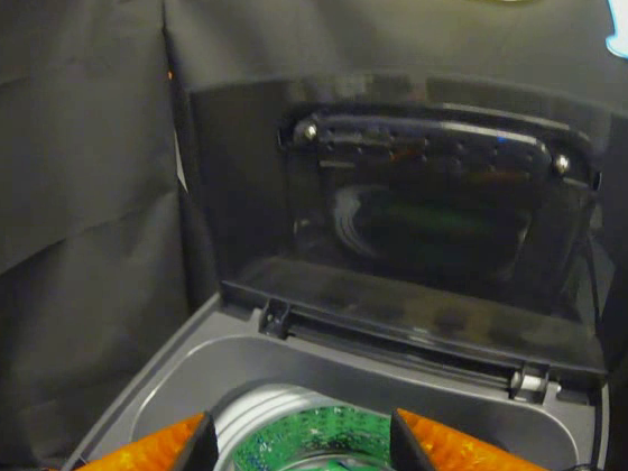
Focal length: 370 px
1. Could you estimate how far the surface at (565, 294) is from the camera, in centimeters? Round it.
19cm.
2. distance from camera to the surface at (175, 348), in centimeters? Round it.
28cm.
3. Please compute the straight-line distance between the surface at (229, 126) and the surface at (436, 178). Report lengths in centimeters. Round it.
14cm.
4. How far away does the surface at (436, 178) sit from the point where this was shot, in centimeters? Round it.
20cm.
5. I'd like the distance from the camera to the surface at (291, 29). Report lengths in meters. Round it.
0.59m.
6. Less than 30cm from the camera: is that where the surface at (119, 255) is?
No.
